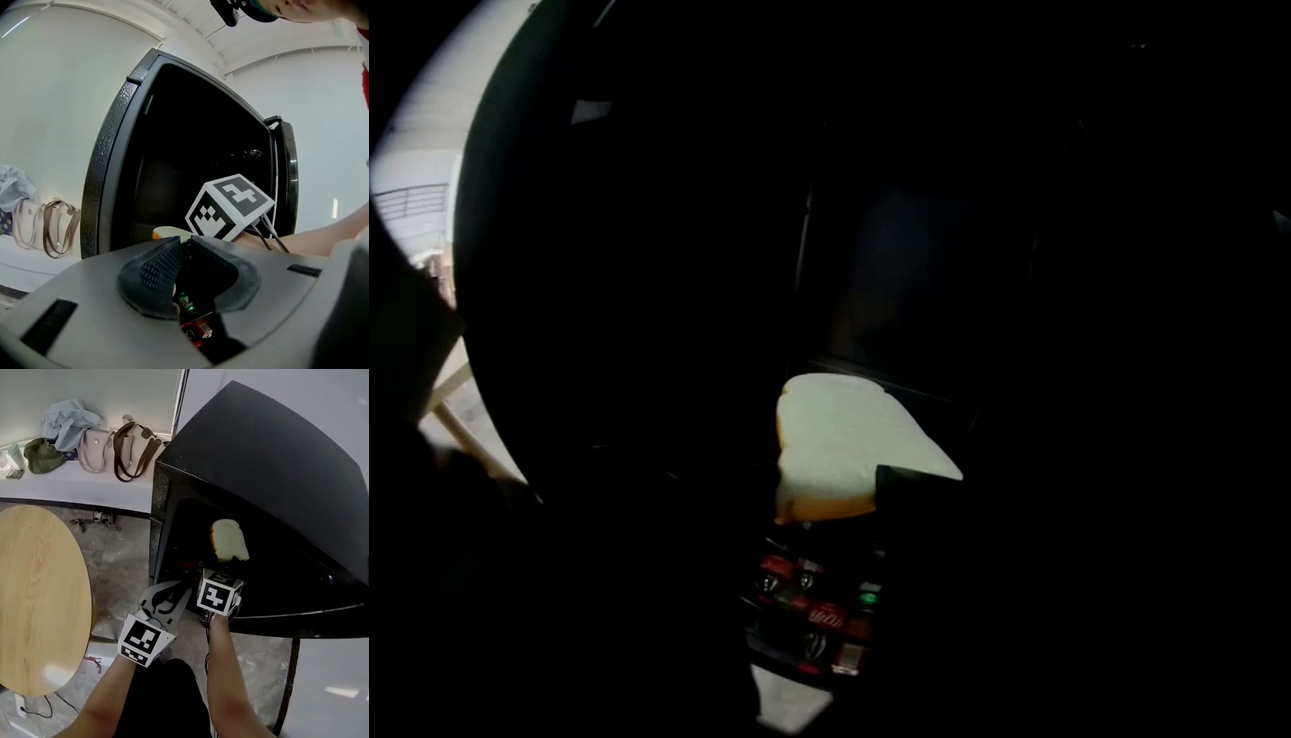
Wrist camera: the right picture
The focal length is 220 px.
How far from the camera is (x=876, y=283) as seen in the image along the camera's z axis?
25.1 centimetres

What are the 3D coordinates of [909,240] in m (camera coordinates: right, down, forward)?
(0.091, -0.144, 0.223)

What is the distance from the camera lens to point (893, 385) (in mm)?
278

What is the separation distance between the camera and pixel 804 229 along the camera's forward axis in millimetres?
255

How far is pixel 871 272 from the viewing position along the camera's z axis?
0.819 ft

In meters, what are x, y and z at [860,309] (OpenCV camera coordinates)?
(0.038, -0.070, 0.267)

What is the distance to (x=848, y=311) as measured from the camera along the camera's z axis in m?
0.273

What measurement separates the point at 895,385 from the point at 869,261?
0.160 meters

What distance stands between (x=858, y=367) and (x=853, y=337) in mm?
39

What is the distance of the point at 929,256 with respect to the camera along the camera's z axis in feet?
0.729

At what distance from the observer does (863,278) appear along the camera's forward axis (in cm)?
25.4

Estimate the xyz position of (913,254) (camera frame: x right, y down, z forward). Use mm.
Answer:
(96, -128, 227)

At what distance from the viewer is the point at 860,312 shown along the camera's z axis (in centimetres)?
26.8

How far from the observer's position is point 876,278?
0.817 feet
